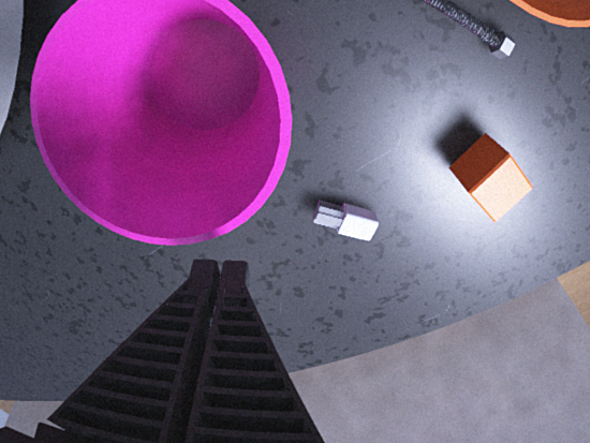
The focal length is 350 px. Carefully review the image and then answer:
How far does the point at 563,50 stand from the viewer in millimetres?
140

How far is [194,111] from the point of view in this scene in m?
0.165

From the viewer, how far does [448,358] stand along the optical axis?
48.5 centimetres

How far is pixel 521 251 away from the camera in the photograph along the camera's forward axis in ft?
0.739

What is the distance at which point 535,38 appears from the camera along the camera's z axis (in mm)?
138

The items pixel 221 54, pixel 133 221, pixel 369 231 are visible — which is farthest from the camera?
pixel 369 231

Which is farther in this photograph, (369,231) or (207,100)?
(369,231)

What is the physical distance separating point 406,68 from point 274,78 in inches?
3.88

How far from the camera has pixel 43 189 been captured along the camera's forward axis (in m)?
0.195

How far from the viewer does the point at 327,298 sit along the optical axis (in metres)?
0.249

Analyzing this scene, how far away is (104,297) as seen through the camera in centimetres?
25.5

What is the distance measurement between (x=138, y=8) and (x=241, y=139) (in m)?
0.072

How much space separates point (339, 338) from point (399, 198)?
0.455 ft

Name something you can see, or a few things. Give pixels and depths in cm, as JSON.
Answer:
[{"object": "cup", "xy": [161, 111], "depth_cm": 16.3}, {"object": "plug", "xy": [347, 219], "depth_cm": 19.1}, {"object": "bolt", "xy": [495, 41], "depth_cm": 13.4}, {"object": "block", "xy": [490, 177], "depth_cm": 15.6}]

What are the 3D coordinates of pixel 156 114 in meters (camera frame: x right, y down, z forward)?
(-0.070, -0.053, 0.159)

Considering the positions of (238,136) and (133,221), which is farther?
(238,136)

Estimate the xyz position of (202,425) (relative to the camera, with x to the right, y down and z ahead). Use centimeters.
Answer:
(-2.2, 4.7, 6.9)

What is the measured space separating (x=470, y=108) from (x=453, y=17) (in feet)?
0.172
